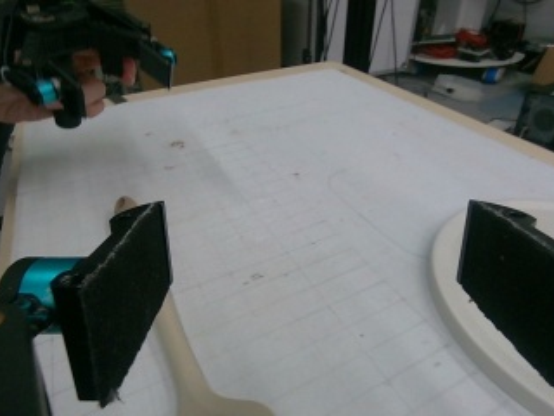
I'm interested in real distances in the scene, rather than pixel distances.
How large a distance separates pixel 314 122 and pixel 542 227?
28.7 centimetres

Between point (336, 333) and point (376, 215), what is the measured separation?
129 millimetres

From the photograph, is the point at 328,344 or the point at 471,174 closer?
the point at 328,344

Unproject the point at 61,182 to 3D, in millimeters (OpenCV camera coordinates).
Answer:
(-221, -26, 383)

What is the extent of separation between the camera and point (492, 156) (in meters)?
0.411

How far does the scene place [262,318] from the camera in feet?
0.799

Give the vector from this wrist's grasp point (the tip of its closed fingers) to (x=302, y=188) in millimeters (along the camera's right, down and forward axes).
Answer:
(16, -26, 254)

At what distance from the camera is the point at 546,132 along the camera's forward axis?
142.9 centimetres

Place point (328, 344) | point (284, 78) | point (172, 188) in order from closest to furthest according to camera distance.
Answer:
point (328, 344) → point (172, 188) → point (284, 78)

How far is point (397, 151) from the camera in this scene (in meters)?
0.425

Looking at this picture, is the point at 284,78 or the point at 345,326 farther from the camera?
the point at 284,78

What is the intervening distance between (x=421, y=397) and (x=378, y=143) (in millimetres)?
303

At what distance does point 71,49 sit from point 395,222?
30.5 cm

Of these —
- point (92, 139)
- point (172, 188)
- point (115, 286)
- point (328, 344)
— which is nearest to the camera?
point (115, 286)

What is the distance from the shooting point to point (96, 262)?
0.066m

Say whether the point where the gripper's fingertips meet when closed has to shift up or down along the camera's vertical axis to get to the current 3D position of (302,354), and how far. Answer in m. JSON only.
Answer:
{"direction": "down", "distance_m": 0.080}

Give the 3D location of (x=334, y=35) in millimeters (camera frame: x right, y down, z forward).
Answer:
(233, -693, 1509)

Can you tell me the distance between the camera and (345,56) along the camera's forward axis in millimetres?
1494

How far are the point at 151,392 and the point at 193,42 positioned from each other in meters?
1.870

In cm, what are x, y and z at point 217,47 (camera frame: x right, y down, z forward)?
(-29.7, -79.7, 186.4)

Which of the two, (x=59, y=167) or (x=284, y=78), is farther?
(x=284, y=78)

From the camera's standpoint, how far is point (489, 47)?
2.580 m

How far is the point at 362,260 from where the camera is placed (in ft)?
0.931

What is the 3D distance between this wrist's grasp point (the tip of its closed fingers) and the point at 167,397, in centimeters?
14.7

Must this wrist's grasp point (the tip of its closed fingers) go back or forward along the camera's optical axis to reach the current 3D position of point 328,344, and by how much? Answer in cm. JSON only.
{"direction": "forward", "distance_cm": 11.5}

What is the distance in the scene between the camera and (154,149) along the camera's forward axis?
17.26 inches

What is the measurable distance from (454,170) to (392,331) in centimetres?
22.3
